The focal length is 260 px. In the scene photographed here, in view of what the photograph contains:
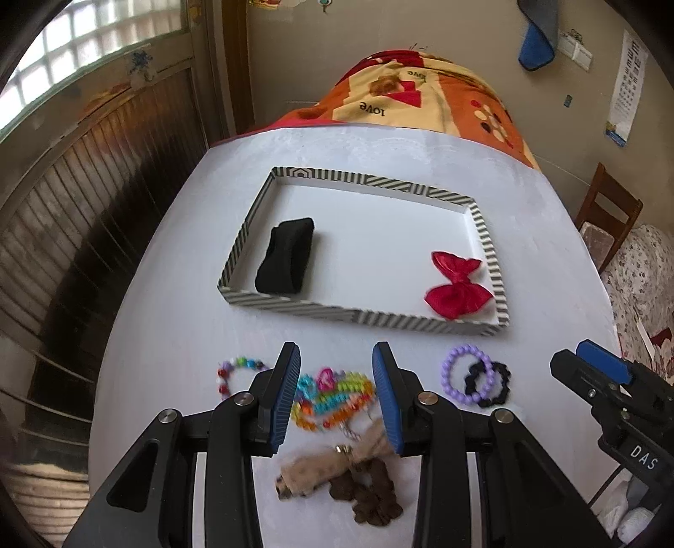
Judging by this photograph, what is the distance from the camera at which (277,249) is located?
28.6cm

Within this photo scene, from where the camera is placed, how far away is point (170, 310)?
268 mm

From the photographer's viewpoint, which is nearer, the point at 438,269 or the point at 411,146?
the point at 438,269

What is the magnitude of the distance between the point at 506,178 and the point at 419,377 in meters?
0.439

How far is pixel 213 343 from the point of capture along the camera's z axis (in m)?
0.254

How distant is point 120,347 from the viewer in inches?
9.18

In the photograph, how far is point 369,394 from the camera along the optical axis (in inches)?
8.82

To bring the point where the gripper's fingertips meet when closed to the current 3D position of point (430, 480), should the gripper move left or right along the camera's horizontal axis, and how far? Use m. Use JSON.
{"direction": "right", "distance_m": 0.022}

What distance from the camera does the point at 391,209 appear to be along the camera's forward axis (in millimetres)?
382

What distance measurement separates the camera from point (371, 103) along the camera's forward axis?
0.429m

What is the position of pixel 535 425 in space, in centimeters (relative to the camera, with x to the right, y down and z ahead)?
(24.7, 17.8, 21.4)

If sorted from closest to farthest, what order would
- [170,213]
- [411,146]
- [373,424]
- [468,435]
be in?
[468,435] < [373,424] < [170,213] < [411,146]

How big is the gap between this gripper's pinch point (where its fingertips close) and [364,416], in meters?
0.137

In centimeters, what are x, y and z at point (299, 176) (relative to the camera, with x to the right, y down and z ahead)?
(-6.0, -16.9, 38.5)

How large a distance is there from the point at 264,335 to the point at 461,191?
0.394 m

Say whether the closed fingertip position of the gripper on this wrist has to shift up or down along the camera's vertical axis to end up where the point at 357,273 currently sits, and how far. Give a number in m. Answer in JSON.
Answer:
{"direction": "up", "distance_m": 0.046}

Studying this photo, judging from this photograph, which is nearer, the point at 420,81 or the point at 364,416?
the point at 364,416

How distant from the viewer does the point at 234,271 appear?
0.287 metres

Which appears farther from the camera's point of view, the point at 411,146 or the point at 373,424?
the point at 411,146

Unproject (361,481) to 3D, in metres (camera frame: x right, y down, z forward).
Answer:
(0.023, 0.185, 0.188)

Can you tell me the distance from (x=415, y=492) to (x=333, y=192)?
414 mm

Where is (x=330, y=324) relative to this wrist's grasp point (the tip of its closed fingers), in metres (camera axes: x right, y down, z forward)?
(-0.007, 0.011, 0.147)

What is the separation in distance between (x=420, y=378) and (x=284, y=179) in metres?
0.349

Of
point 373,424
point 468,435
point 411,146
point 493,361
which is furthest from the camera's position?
point 411,146

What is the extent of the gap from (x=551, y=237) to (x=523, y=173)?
156mm

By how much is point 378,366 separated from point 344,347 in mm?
159

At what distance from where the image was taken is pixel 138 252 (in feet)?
1.324
